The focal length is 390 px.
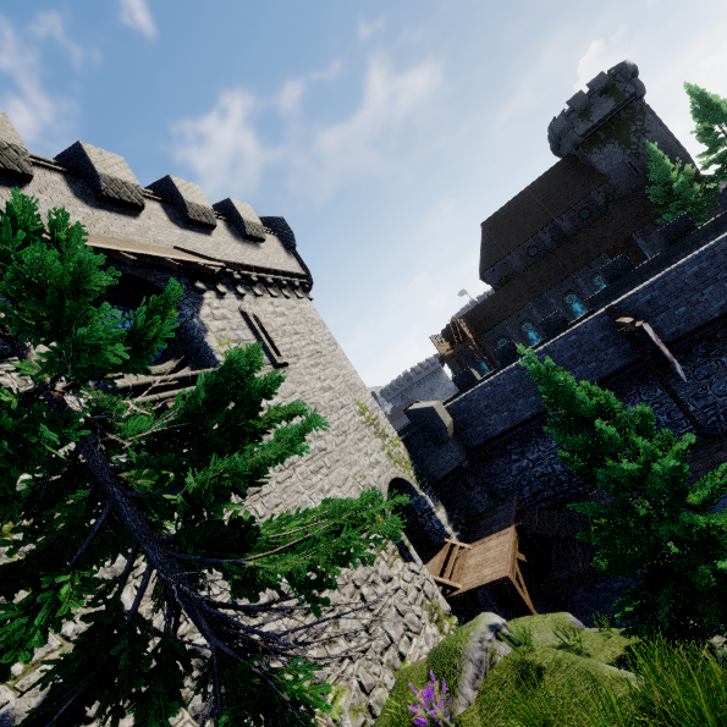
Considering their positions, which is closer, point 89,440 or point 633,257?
point 89,440

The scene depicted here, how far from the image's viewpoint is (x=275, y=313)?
632 inches

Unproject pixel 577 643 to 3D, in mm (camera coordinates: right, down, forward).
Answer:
(5605, 7354, 10104)

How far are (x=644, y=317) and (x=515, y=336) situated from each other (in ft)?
84.3

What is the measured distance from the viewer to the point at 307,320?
17.8m

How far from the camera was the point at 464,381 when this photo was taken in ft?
80.2

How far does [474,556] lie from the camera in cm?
1483

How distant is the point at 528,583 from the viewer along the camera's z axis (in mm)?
14902

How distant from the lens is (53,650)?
572 cm

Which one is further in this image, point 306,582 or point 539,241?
point 539,241

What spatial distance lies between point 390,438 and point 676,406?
499 inches

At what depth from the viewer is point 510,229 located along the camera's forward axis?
45.3 meters

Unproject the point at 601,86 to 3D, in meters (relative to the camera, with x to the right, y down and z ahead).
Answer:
(23.33, -27.12, 38.56)

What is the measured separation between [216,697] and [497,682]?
4.60m

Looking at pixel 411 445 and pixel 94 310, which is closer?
pixel 94 310

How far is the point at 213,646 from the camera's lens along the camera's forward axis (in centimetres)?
374

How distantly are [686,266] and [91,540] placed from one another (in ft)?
68.6

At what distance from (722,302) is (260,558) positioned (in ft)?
65.5

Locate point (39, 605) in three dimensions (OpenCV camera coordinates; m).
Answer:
(-2.87, 2.15, 3.45)

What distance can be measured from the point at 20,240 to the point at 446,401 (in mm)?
22824

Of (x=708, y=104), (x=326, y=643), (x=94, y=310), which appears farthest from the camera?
(x=708, y=104)

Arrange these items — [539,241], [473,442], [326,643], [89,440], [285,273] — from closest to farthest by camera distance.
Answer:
[89,440] < [326,643] < [285,273] < [473,442] < [539,241]

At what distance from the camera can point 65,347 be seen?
12.4 feet
